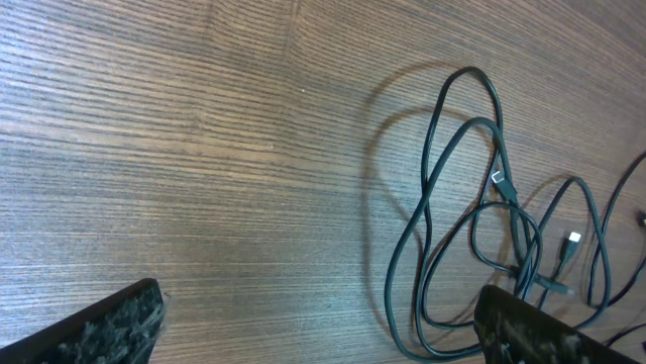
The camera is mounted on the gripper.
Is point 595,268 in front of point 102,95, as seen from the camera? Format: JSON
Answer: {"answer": false}
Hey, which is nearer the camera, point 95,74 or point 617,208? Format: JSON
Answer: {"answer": "point 95,74"}
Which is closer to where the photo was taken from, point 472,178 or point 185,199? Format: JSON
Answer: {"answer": "point 185,199"}
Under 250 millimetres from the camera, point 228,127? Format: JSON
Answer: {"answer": true}
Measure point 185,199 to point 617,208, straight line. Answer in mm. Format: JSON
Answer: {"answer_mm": 398}
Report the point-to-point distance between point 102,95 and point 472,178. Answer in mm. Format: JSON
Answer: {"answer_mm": 223}
